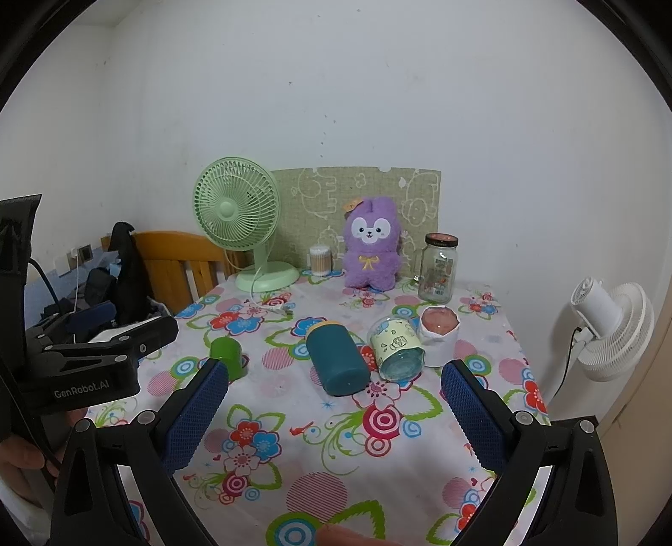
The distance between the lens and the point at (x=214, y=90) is 61.2 cm.
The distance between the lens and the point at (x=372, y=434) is 25.4 cm.
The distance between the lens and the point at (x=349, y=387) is 30.7 cm.
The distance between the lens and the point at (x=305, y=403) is 30.2 cm.
